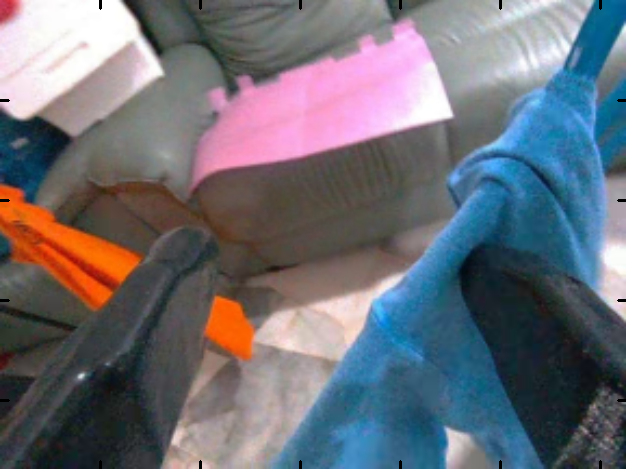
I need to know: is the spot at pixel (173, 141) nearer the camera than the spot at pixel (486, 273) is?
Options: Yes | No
No
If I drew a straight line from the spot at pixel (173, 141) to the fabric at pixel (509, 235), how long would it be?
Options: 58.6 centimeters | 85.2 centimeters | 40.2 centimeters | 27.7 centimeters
85.2 centimeters
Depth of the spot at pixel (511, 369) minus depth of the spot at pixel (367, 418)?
-3.2 centimeters
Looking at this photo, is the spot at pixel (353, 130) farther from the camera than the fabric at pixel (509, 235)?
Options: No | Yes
Yes
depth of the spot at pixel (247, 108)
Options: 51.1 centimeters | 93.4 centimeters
93.4 centimeters
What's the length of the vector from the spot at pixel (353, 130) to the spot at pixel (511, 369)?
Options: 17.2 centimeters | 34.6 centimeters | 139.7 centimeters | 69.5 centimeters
69.5 centimeters
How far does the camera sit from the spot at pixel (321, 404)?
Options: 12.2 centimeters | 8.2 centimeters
12.2 centimeters
